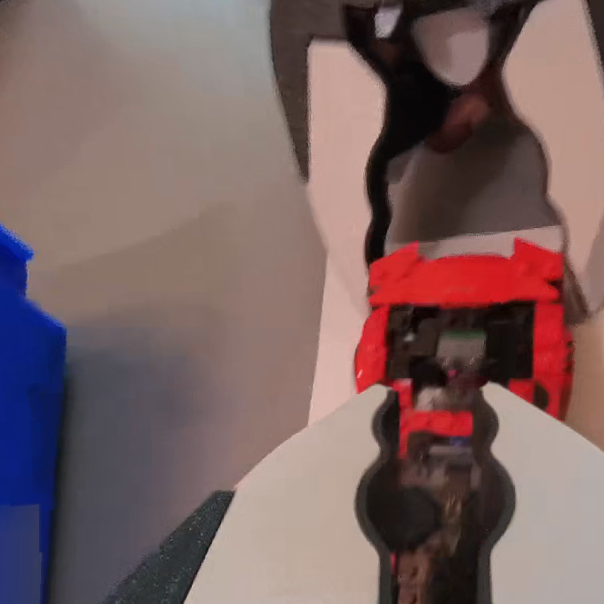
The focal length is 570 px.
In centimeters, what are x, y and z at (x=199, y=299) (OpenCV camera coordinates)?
(-4.2, 0.3, 27.5)

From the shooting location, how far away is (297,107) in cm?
20.9

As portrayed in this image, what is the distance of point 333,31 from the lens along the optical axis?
0.651ft

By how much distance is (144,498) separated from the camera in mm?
229

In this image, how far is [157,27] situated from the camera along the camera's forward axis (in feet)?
1.33

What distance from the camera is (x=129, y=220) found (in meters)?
0.32

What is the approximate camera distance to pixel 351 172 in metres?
0.20

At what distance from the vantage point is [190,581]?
7.8 centimetres

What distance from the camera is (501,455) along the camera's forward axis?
93mm

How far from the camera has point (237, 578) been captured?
7.6 centimetres
